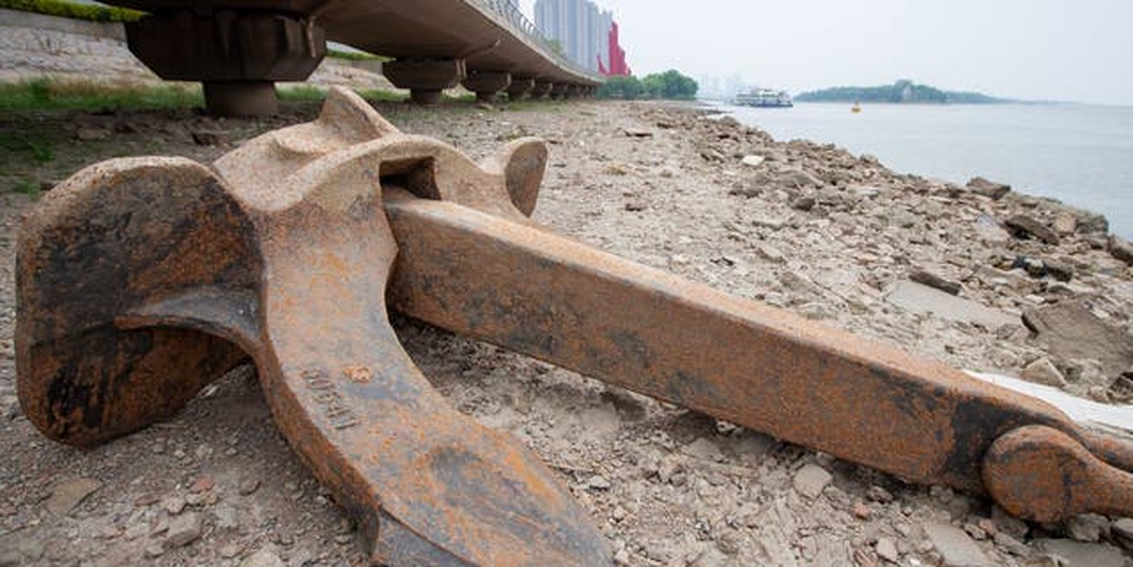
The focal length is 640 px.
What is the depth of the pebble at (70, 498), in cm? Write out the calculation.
Opposite edges: (51, 512), (95, 479)
Actual span ≈ 10.8 cm
Apparent span = √((95 - 51)² + (512 - 479)²) = 55 px
Depth = focal length × actual span / apparent span = 640 × 10.8 / 55 = 125.7 cm
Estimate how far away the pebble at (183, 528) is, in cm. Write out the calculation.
Opposite edges: (166, 533), (201, 533)
Actual span ≈ 6.6 cm
Apparent span = 201 - 166 = 35 px
Depth = focal length × actual span / apparent span = 640 × 6.6 / 35 = 120.7 cm
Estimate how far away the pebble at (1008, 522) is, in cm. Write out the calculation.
Opposite edges: (991, 509), (1028, 532)
Actual span ≈ 9.7 cm
Apparent span = √((1028 - 991)² + (532 - 509)²) = 44 px
Depth = focal length × actual span / apparent span = 640 × 9.7 / 44 = 141.1 cm
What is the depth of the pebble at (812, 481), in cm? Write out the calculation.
Opposite edges: (823, 467), (798, 493)
Actual span ≈ 8.2 cm
Apparent span = √((823 - 798)² + (493 - 467)²) = 36 px
Depth = focal length × actual span / apparent span = 640 × 8.2 / 36 = 145.8 cm
